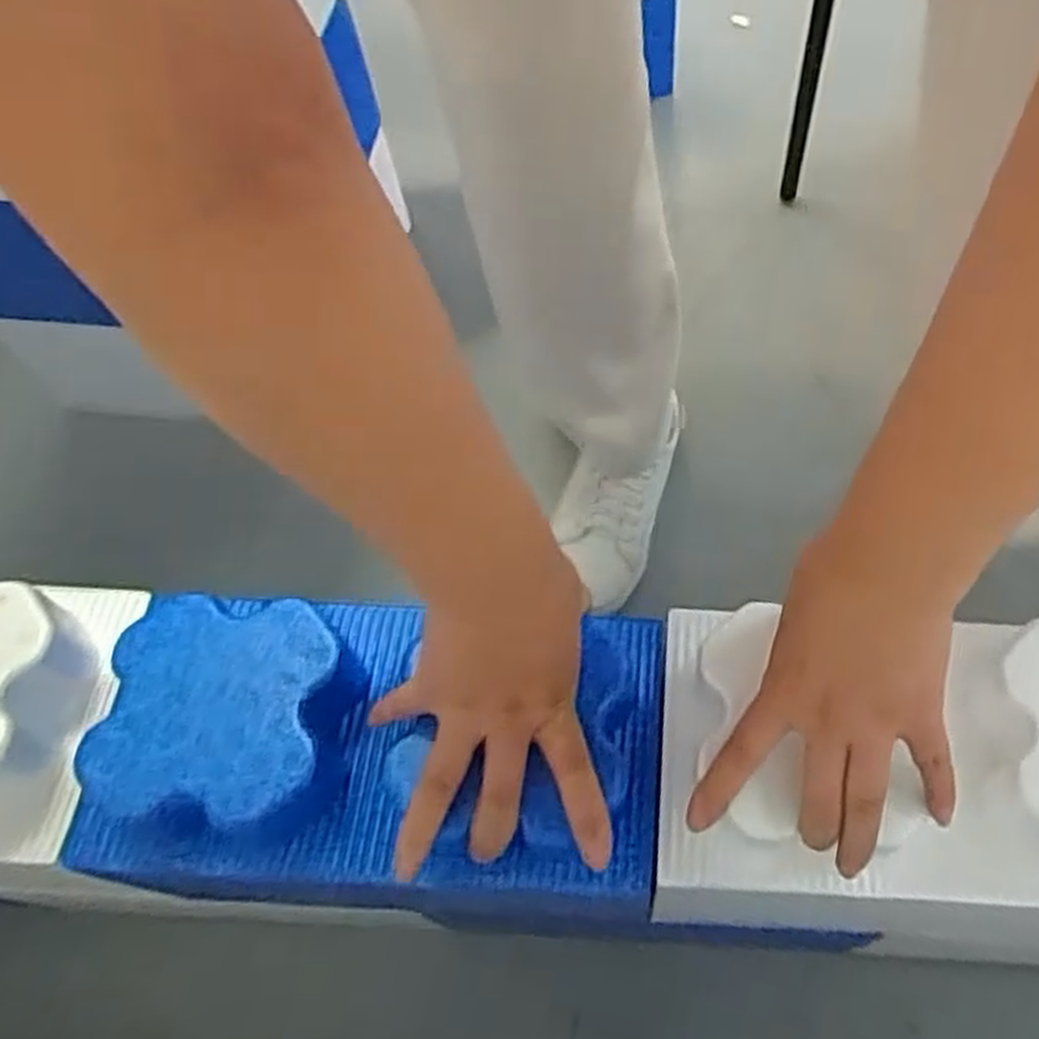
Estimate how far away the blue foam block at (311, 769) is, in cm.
48.4
